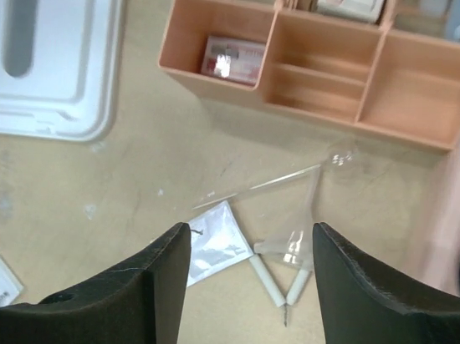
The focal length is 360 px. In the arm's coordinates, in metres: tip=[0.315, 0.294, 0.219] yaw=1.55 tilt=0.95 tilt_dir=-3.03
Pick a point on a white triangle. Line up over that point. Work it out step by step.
White triangle: pixel (268, 283)
Going straight down, the gripper lands at: (291, 217)
Gap right in the image: about -0.022 m
Gap up in the image: about -0.063 m
Image right, in the arm's axes = (cos(yaw), sin(yaw)) = (cos(1.55), sin(1.55)) = (0.021, 1.000)
Image up, in the arm's axes = (-sin(yaw), cos(yaw)) = (-1.000, 0.021)
Move = gap right * image right + gap up * image up = -0.022 * (0.021, 1.000) + (-0.063) * (-1.000, 0.021) = (0.063, -0.023) m
Target = tip + move = (0.315, 0.294) + (0.063, -0.023) = (0.378, 0.271) m
Length of the move = sqrt(0.063^2 + (-0.023)^2) = 0.067 m
Already lined up (within 0.02 m)? 0.067 >= 0.02, so no
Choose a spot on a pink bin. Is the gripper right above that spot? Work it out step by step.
Pink bin: pixel (450, 195)
Going straight down, the gripper lands at: (291, 217)
Gap right in the image: about 0.099 m
Gap up in the image: about 0.016 m
Image right, in the arm's axes = (cos(yaw), sin(yaw)) = (cos(1.55), sin(1.55)) = (0.021, 1.000)
Image up, in the arm's axes = (-sin(yaw), cos(yaw)) = (-1.000, 0.021)
Move = gap right * image right + gap up * image up = 0.099 * (0.021, 1.000) + 0.016 * (-1.000, 0.021) = (-0.014, 0.099) m
Target = tip + move = (0.315, 0.294) + (-0.014, 0.099) = (0.301, 0.393) m
Length of the move = sqrt((-0.014)^2 + 0.099^2) = 0.100 m
Lined up (within 0.02 m)? 0.100 >= 0.02, so no
